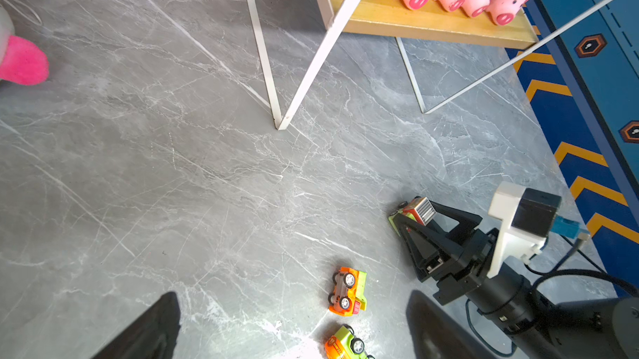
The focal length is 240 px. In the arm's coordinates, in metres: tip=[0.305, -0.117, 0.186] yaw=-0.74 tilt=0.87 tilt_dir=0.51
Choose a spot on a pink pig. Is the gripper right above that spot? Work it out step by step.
Pink pig: at (507, 1)
Going straight down, the gripper lands at: (238, 276)
Error right in the image ≈ 0.222 m
Error up in the image ≈ 0.243 m
Image right, in the arm's axes = (cos(yaw), sin(yaw)) = (cos(-0.74), sin(-0.74)) = (0.738, -0.674)
Image up, in the arm's axes = (-sin(yaw), cos(yaw)) = (0.674, 0.738)
Move = error right * image right + error up * image up = 0.222 * (0.738, -0.674) + 0.243 * (0.674, 0.738) = (0.328, 0.030) m
New position = tip + move = (0.305, -0.117) + (0.328, 0.030) = (0.633, -0.087) m
Length of the move = sqrt(0.328^2 + 0.030^2) = 0.329 m
Lined up (within 0.02 m)? 0.329 >= 0.02, so no
